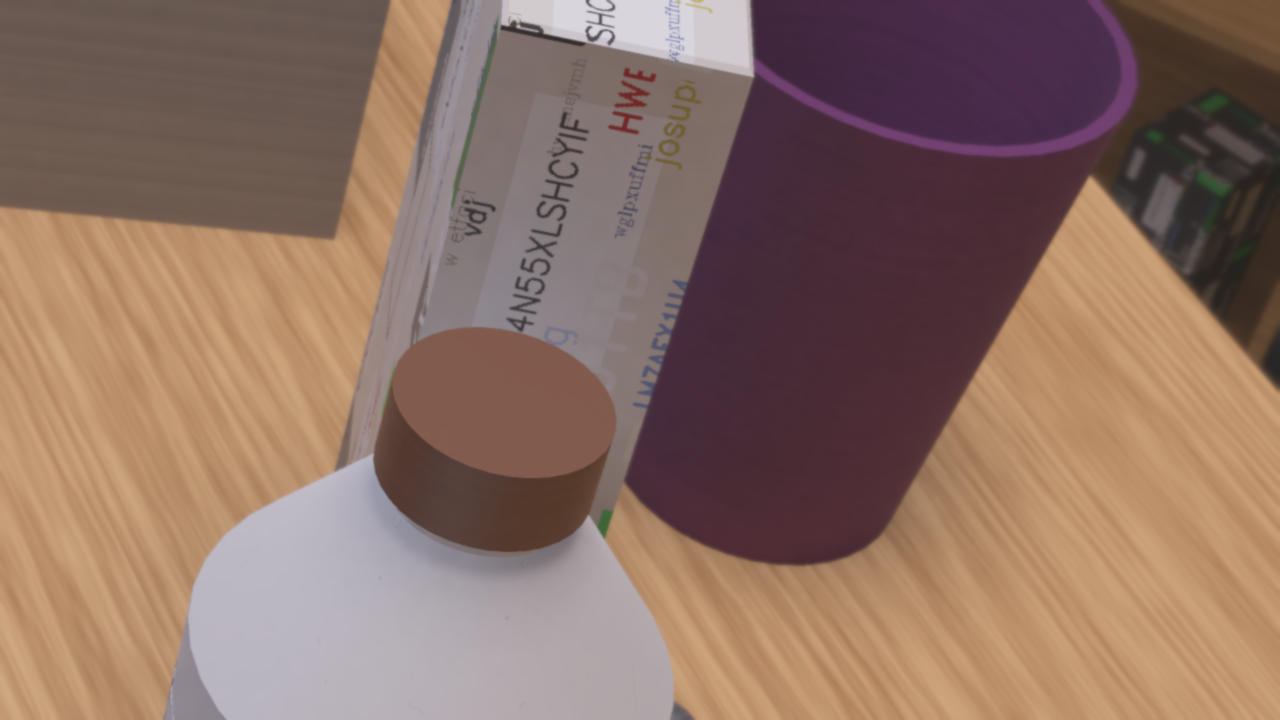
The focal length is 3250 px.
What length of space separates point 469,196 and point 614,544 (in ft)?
0.623

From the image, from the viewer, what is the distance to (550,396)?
0.428 metres

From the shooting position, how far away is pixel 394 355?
0.513 m

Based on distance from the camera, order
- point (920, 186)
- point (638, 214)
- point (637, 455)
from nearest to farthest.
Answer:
1. point (638, 214)
2. point (920, 186)
3. point (637, 455)

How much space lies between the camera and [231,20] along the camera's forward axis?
652mm

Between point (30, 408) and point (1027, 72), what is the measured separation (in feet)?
0.669

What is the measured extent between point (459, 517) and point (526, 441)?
1.3 centimetres

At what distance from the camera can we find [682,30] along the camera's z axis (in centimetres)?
44.9

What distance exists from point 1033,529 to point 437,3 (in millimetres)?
203

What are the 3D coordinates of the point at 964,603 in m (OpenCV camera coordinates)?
(0.065, 0.049, 0.650)

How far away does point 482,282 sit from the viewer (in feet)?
1.534

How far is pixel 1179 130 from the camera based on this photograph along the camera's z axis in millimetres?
1853

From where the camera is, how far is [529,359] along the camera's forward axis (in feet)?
1.419

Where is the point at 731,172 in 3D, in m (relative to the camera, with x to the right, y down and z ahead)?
(0.017, -0.034, 0.588)

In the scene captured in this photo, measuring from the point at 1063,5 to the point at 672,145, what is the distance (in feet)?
0.632

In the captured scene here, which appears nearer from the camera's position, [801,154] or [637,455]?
[801,154]

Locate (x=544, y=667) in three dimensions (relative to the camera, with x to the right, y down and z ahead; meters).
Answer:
(-0.013, 0.041, 0.429)

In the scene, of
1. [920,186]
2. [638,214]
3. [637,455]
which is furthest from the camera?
[637,455]

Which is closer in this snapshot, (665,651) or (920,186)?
(665,651)

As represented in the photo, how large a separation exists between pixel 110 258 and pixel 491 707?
0.267 meters

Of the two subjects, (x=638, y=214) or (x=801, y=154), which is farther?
(x=801, y=154)

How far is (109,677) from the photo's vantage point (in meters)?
0.577

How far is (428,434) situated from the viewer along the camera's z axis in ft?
1.363
